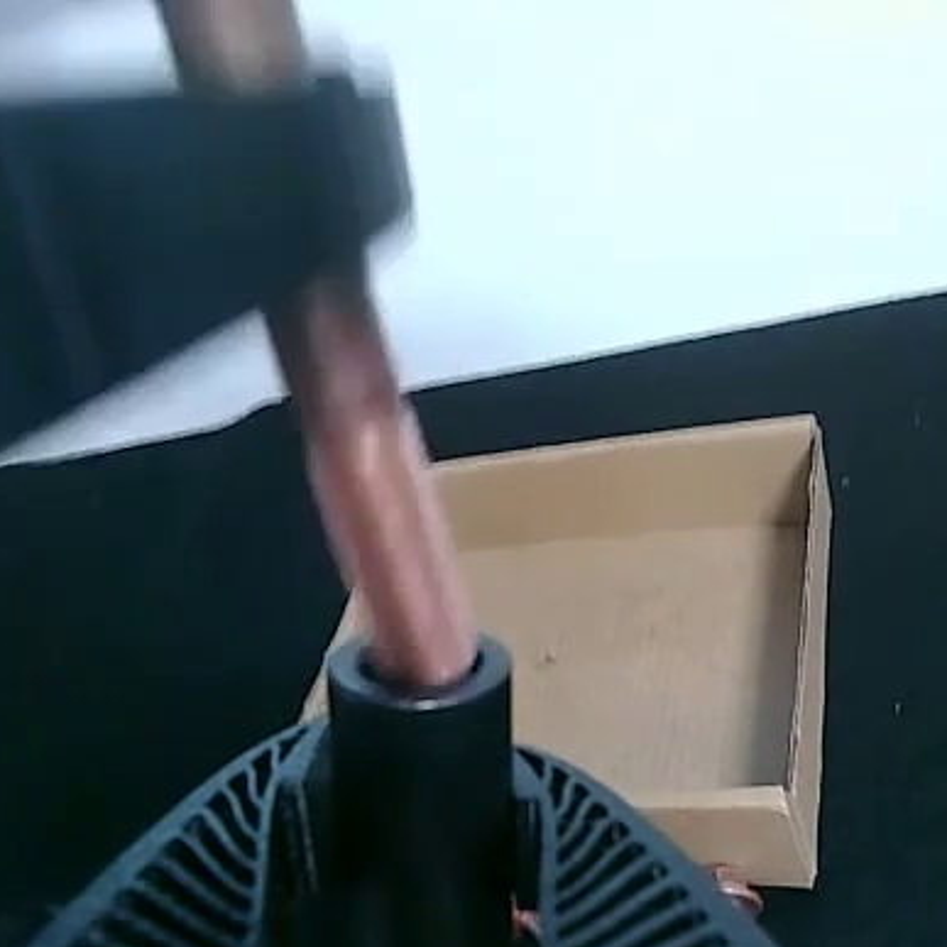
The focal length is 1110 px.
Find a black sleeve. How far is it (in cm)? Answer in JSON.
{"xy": [407, 820], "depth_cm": 11.6}
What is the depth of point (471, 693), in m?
0.112
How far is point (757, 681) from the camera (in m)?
0.350
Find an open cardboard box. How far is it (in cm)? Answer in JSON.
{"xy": [654, 588], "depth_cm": 39.2}
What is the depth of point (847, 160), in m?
0.423
